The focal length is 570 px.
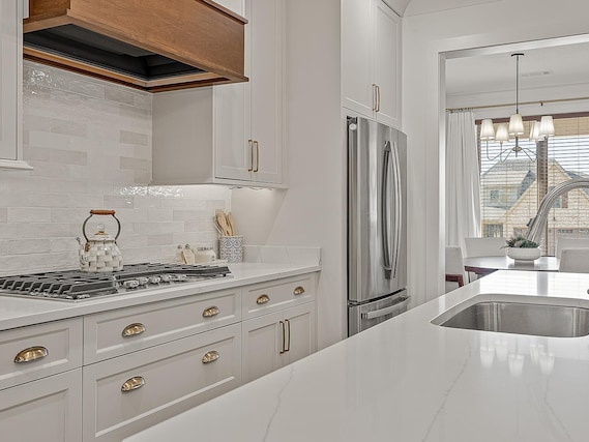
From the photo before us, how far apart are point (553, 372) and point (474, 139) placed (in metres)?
7.13

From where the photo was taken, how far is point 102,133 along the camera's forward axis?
2768mm

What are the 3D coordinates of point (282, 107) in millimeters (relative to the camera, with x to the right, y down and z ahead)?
(-75, -694, 3493)

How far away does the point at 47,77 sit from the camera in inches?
97.4

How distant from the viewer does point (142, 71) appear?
2870mm

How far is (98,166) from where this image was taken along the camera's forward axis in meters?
2.73

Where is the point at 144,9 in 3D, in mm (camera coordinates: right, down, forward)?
(-598, -841, 2296)

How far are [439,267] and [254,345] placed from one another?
72.2 inches

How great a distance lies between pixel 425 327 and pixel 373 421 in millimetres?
693

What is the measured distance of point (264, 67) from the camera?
3325 millimetres

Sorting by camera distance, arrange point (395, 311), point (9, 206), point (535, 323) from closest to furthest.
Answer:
point (535, 323), point (9, 206), point (395, 311)

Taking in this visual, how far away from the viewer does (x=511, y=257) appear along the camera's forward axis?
5.38 m

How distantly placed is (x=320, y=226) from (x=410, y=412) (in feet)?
8.60

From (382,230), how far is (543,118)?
11.2ft

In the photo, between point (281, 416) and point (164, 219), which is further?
point (164, 219)

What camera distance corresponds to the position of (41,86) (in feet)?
8.04

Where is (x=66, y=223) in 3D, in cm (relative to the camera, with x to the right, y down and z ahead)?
(-100, 1, 255)

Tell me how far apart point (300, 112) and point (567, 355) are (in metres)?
2.59

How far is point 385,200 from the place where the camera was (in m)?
3.61

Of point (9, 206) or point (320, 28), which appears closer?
point (9, 206)

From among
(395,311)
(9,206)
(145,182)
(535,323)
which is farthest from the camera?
(395,311)

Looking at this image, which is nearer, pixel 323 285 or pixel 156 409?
pixel 156 409

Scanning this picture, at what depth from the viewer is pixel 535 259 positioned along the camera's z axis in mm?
5302
